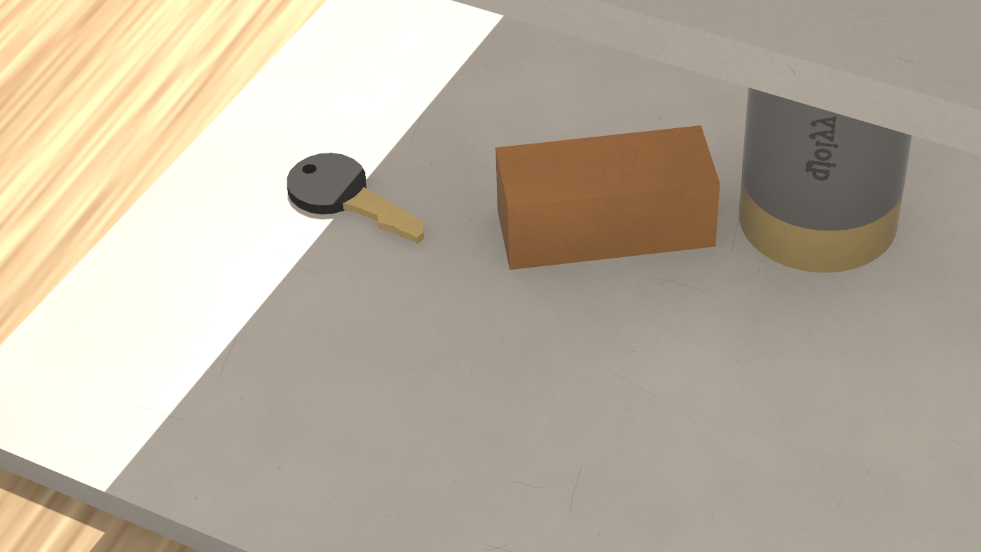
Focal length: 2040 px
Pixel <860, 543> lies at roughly 46.7 cm from the camera.
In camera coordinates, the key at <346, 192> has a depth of 55.4 cm.
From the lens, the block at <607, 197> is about 52.2 cm away.
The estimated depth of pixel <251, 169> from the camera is 56.7 cm.
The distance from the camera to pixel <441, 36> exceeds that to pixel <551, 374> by 10.0 cm.
